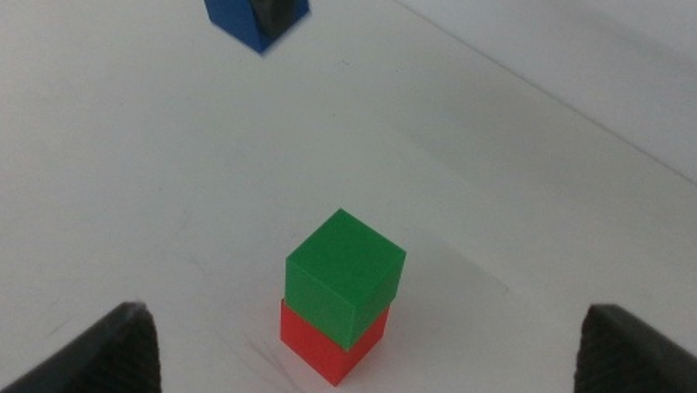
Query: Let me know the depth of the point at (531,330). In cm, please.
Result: roughly 49.3 centimetres
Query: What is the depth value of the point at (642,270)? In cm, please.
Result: roughly 53.9 centimetres
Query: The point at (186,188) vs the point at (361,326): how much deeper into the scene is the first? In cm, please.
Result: roughly 14.3 centimetres
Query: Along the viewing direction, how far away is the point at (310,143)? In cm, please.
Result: roughly 58.9 centimetres
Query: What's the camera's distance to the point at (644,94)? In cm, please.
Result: roughly 60.2 centimetres
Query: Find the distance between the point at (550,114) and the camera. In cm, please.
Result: roughly 64.6 centimetres
